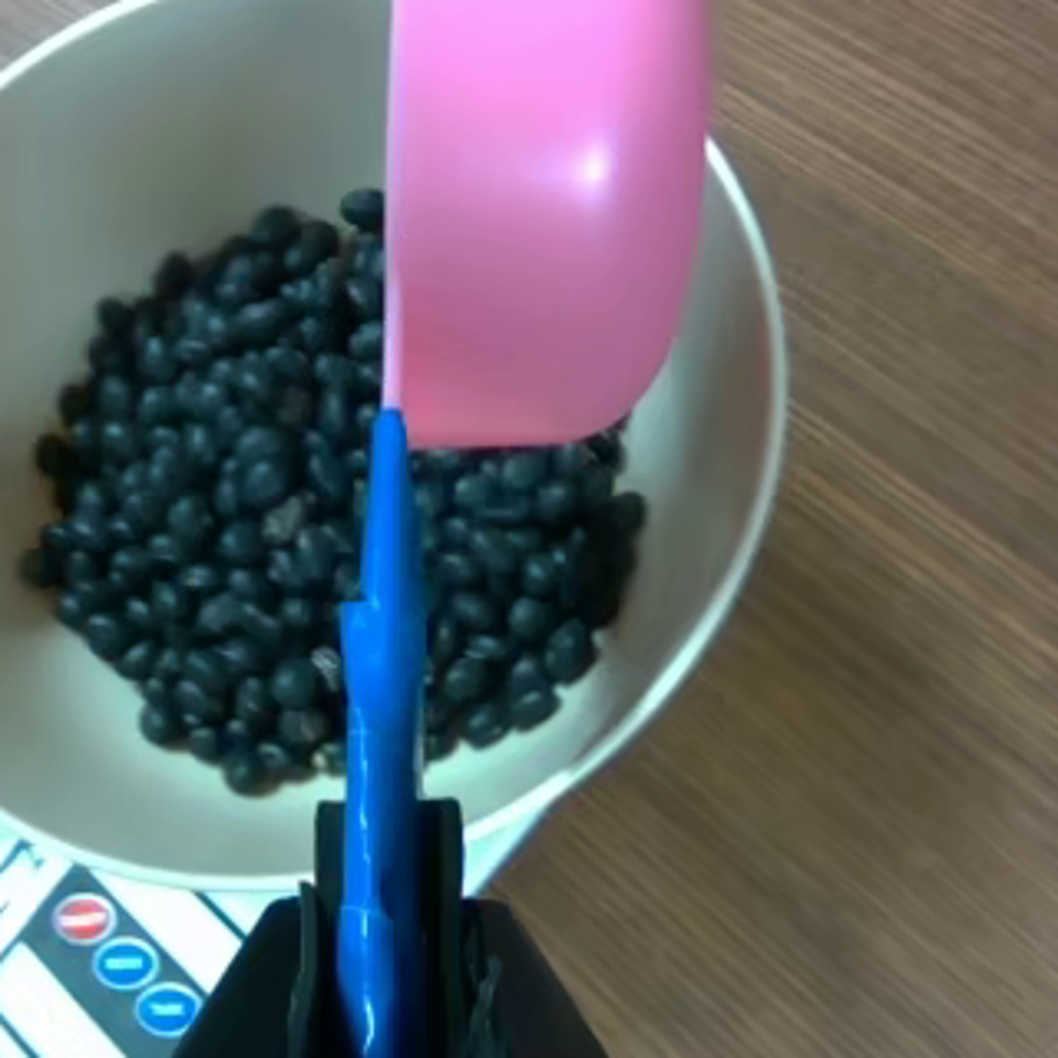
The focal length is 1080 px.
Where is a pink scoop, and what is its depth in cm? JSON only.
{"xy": [550, 54], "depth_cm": 10.3}
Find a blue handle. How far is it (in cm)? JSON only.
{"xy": [381, 623], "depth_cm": 9.5}
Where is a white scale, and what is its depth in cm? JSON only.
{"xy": [71, 957], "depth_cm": 24.3}
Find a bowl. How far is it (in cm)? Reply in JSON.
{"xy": [190, 110], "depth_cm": 22.3}
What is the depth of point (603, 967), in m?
0.241
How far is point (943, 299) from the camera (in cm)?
26.8
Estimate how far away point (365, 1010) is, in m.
0.078
